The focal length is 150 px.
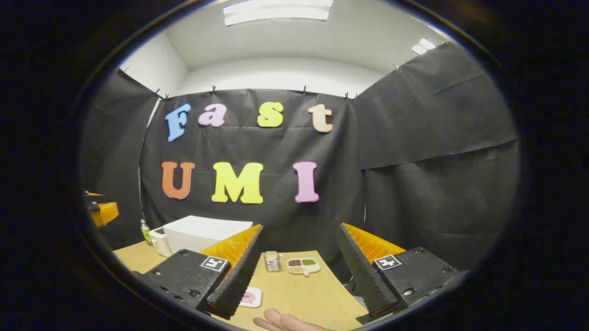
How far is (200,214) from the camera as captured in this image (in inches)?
32.08

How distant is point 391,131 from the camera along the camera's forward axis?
782mm

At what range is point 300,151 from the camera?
3.423ft

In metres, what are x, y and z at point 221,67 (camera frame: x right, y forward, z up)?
(-0.868, 1.144, 1.320)

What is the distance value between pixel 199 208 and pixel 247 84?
1237 millimetres

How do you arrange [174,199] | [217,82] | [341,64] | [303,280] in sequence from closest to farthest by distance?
[303,280] < [174,199] < [217,82] < [341,64]

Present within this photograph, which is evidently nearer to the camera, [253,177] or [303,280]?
[303,280]

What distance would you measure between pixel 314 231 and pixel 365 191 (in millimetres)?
499

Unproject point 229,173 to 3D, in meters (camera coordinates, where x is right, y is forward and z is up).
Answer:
(-0.444, 0.916, -0.034)

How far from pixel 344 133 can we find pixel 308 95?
51.2cm

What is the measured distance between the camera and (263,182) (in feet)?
3.12

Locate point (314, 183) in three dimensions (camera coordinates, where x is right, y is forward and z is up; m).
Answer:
(0.128, 1.005, -0.117)

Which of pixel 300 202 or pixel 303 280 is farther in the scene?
pixel 300 202

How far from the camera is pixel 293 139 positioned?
1.04 m

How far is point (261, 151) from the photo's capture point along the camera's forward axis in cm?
99.0

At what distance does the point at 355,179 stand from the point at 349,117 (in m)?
0.61

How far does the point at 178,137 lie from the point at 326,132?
1179 millimetres

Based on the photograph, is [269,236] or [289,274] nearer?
[289,274]

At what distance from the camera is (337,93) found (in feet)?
4.17

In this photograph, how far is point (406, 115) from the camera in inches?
25.59

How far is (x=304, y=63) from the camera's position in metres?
1.36

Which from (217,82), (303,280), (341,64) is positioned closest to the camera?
(303,280)

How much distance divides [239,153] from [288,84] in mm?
883
